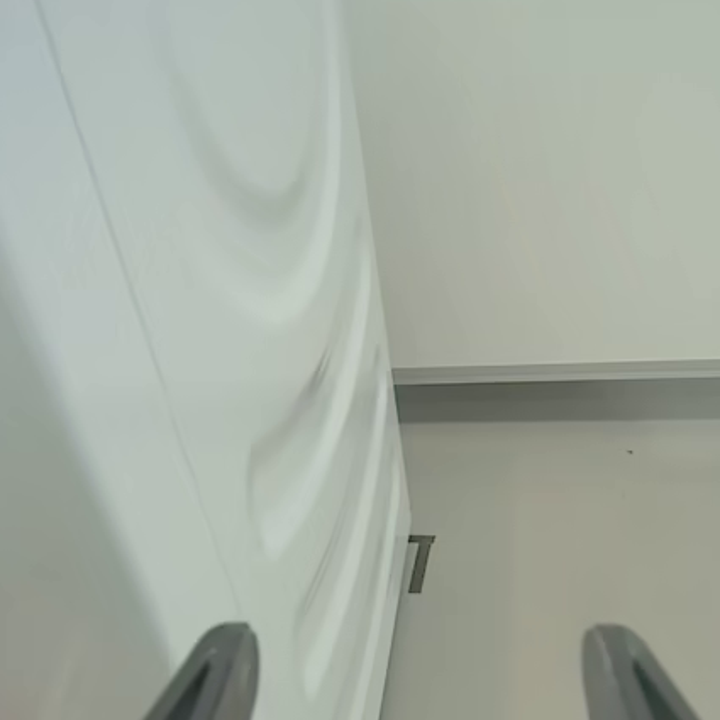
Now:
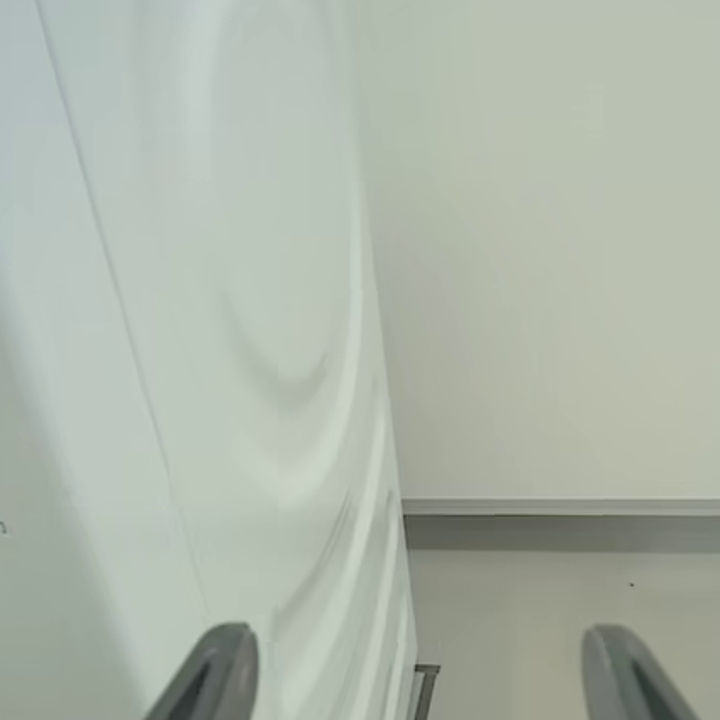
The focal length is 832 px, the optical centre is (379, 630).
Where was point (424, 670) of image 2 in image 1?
[418, 540]
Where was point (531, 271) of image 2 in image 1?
[524, 104]
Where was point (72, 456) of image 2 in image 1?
[4, 210]
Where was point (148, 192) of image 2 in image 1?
out of view
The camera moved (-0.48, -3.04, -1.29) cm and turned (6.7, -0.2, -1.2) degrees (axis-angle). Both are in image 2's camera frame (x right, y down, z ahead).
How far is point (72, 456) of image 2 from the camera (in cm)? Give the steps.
Same point in image 1: (4, 210)
Lens distortion: small
With the camera's turn undone = (4, 210) rotated by (-6.7, 0.2, 1.2) degrees = (34, 319)
Shift in y = 319 − 456 = -137 px
Pixels from centre = 319 − 630 = -311 px
Depth = (focal length × move down − pixels from centre × move ahead) / shift = (832 × (-3.04) − (-311) × (-1.29)) / (-137) = (-2529.28 − 401.19) / (-137) = -2930.47 / (-137) = 21.4 cm
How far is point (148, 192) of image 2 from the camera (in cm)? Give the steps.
Same point in image 1: out of view, so can't triangulate
Depth by eye ≈ 25.1 cm
